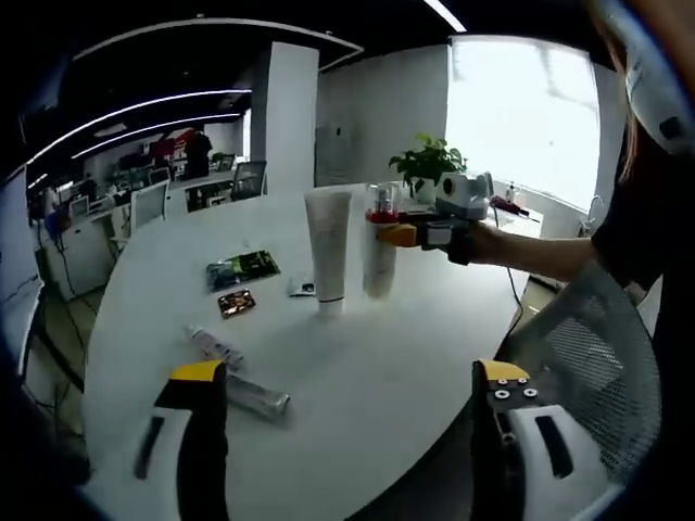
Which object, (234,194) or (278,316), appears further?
(234,194)

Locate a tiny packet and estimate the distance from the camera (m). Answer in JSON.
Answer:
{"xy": [302, 288], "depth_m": 0.404}

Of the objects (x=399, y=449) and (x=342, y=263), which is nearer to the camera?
(x=399, y=449)

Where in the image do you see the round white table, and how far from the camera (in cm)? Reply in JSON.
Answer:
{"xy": [369, 370], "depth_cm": 25.8}

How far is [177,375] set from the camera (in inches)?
2.83

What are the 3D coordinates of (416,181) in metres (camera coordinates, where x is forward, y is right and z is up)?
(1.020, 0.309, 0.376)

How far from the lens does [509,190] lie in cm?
124.7

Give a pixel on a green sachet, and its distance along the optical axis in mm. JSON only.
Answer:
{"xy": [242, 268], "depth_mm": 451}

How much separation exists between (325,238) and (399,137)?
9.378ft

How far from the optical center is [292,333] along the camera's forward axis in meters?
0.309

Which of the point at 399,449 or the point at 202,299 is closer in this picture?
the point at 399,449

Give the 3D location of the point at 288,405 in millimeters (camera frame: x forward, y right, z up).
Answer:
(208, -70, -159)

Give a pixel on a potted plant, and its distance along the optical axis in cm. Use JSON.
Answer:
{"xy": [427, 163], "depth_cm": 95.5}

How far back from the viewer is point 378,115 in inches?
105.37

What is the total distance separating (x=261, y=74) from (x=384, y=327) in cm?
338.6

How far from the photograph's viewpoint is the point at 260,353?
270mm

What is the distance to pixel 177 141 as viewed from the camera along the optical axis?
3214mm

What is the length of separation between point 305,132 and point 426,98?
164.1cm

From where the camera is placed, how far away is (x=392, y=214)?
10.99 inches

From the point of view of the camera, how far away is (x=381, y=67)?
234.0cm

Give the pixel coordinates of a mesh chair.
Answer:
(586, 347)

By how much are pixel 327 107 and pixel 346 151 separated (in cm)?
97.5

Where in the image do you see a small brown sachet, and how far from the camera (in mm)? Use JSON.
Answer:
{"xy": [237, 303], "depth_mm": 354}
